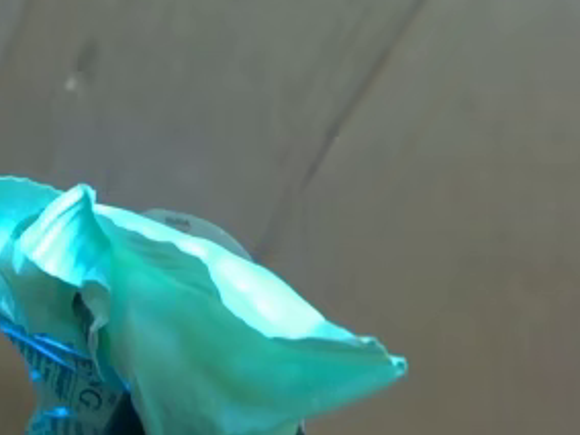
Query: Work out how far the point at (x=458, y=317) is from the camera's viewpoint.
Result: 11.5 inches.
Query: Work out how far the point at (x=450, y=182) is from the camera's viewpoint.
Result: 10.7 inches.
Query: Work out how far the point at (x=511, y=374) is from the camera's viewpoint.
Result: 11.9 inches.
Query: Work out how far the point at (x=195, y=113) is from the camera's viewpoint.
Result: 10.1 inches.
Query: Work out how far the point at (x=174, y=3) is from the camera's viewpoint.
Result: 9.6 inches.
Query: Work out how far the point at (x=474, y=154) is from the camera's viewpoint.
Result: 10.6 inches.
